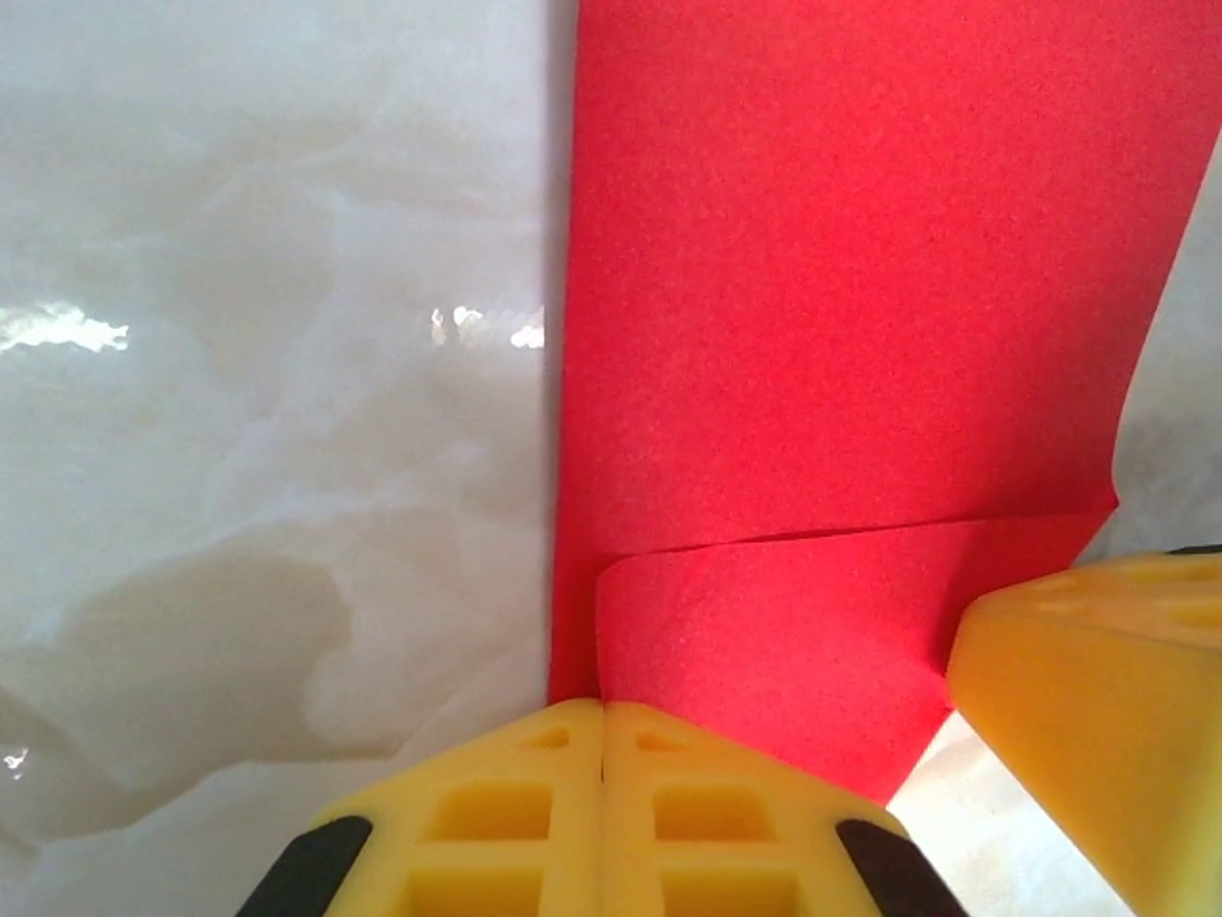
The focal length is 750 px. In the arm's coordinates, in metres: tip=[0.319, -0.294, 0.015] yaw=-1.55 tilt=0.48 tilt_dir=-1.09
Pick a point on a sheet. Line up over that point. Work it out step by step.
Sheet: at (841, 287)
Spot straight below the gripper: (601, 734)
Offset right in the picture ≈ 0.031 m
Offset up in the picture ≈ 0.054 m
Picture right, in the arm's axes = (cos(yaw), sin(yaw)) = (cos(-1.55), sin(-1.55)) = (0.021, -1.000)
Picture up, in the arm's axes = (-sin(yaw), cos(yaw)) = (1.000, 0.021)
Move = offset right × picture right + offset up × picture up = 0.031 × (0.021, -1.000) + 0.054 × (1.000, 0.021) = (0.055, -0.030) m
New position = tip + move = (0.319, -0.294) + (0.055, -0.030) = (0.374, -0.324) m
Length of the move = √(0.055² + (-0.030)²) = 0.063 m
Lined up already (within 0.02 m)? 0.063 ≥ 0.02, so no
